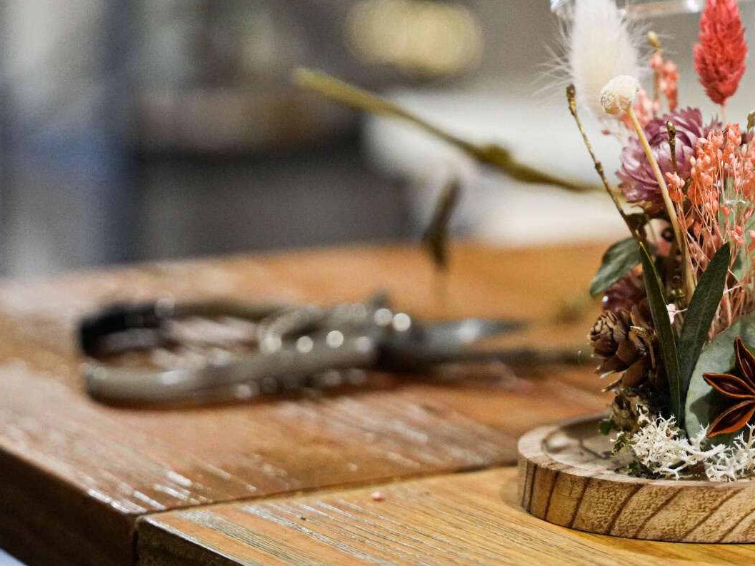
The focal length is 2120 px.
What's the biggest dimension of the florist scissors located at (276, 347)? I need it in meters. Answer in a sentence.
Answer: The object referred to as the florist scissors located at (276, 347) is roughly 0.160m long.
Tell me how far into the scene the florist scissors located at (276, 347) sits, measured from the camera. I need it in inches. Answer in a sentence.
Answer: In camera coordinates, the florist scissors located at (276, 347) has a depth of 26.7in.
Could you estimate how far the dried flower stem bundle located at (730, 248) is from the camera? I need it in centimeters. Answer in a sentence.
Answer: From the lens, the dried flower stem bundle located at (730, 248) is about 51.1cm away.
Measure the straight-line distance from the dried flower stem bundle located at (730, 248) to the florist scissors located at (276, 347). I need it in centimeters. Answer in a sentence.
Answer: The straight-line distance between the dried flower stem bundle located at (730, 248) and the florist scissors located at (276, 347) is 22.2cm.
